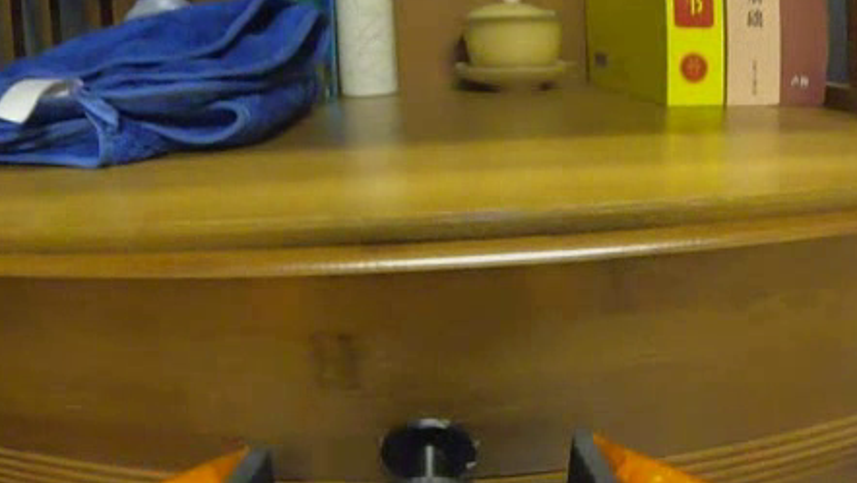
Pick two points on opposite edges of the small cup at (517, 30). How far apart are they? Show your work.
Actual size ~ 6.6 cm
Endpoints: (464, 33), (559, 29)
Apparent size = sqrt((559 - 464)**2 + (33 - 29)**2) = 95 px
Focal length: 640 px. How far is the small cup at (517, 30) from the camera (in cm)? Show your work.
Distance from the camera = focal length * actual size / apparent size = 640 * 6.6 / 95 = 44.5 cm
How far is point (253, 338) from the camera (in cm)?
17.1
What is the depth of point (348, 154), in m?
0.26
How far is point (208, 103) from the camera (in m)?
0.27
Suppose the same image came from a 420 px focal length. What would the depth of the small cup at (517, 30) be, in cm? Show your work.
Distance from the camera = focal length * actual size / apparent size = 420 * 6.6 / 95 = 29.2 cm
